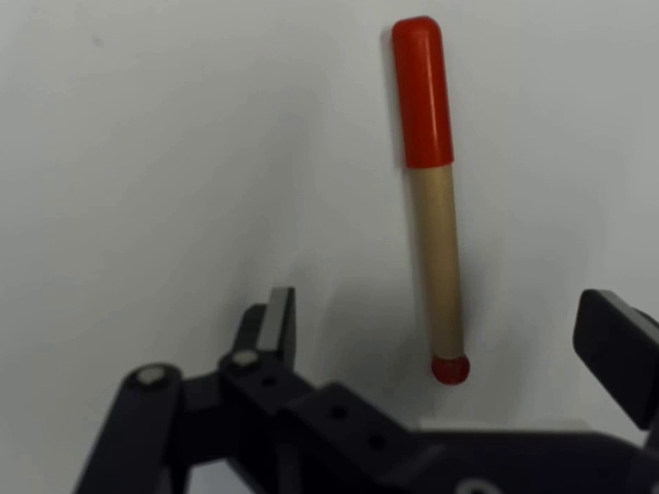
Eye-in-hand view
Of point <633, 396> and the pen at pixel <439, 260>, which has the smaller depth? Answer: Point <633, 396>.
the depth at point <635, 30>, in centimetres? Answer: 19.2 centimetres.
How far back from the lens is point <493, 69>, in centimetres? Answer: 18.4 centimetres.
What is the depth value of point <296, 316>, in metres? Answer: 0.189 metres.
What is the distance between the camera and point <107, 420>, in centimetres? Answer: 9.7 centimetres.
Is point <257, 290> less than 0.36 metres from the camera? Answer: Yep.
